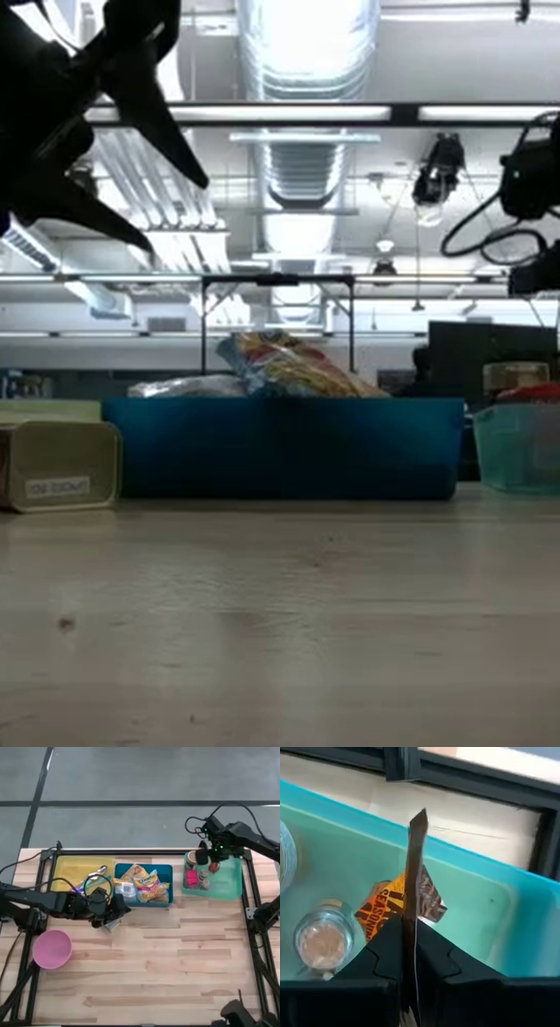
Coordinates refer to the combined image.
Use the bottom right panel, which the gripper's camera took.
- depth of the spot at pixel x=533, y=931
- approx. 22.3 centimetres
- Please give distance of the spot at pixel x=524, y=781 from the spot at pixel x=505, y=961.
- approx. 15.4 centimetres
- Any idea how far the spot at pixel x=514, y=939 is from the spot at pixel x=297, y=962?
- approx. 19.2 centimetres
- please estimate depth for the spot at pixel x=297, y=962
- approx. 20.5 centimetres
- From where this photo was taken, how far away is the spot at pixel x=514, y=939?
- approx. 24.0 centimetres
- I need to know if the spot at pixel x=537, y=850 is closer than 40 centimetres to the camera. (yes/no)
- yes
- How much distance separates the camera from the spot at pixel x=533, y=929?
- approx. 22.3 centimetres
